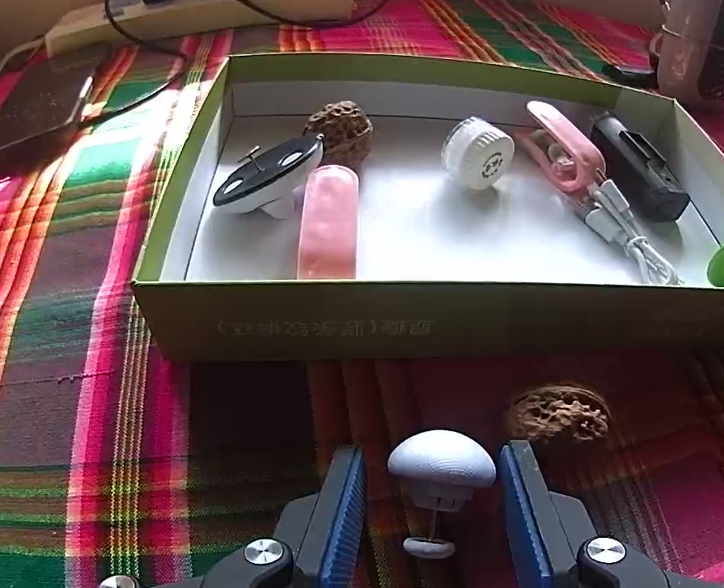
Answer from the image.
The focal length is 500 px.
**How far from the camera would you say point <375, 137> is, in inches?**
9.0

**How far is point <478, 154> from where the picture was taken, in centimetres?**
18.9

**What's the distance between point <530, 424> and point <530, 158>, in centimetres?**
15.3

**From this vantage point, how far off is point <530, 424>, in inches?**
4.6

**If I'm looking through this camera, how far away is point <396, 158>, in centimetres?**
21.8

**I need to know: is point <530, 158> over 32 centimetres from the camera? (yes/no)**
no

